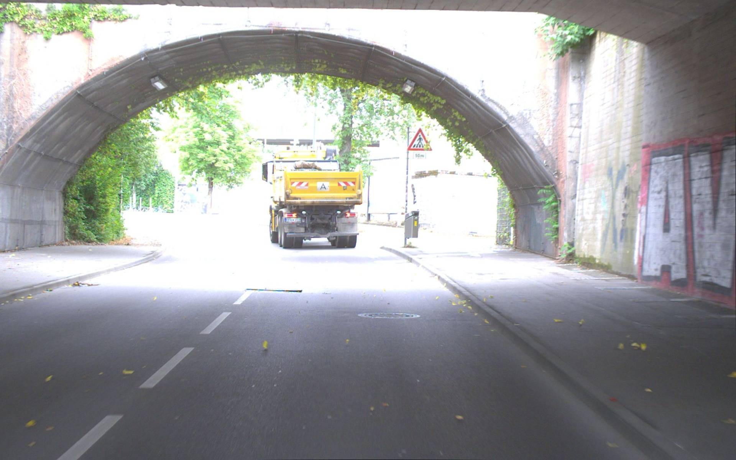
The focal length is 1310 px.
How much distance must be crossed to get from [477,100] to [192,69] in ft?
26.5

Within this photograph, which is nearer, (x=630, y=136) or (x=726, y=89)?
(x=726, y=89)

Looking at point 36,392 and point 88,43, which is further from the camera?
point 88,43

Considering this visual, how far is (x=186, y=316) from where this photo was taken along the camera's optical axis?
17.8 meters

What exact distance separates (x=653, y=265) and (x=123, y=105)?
716 inches

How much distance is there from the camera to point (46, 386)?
10942 mm

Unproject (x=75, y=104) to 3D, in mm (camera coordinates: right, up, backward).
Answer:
(-7168, 2976, -32421)

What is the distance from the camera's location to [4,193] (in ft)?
106

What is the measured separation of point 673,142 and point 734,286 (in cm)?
446

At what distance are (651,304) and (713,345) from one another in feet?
18.0

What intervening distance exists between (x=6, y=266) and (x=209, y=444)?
2001 centimetres

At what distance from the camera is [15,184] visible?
33126 mm

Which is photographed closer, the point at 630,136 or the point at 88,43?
the point at 630,136

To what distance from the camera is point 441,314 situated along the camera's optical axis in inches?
723

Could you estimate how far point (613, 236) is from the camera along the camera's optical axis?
28092 mm

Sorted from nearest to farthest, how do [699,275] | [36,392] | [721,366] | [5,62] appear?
1. [36,392]
2. [721,366]
3. [699,275]
4. [5,62]

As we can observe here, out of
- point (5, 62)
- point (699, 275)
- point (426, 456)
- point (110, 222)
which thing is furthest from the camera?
point (110, 222)

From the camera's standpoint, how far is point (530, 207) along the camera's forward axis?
4015 cm

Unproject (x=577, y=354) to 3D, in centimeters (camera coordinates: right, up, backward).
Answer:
(206, -125, -1278)

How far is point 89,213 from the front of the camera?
135 ft

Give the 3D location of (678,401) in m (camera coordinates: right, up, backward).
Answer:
(2.37, -1.32, -9.93)

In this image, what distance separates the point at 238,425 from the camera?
9076 mm

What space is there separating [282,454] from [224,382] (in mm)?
3165
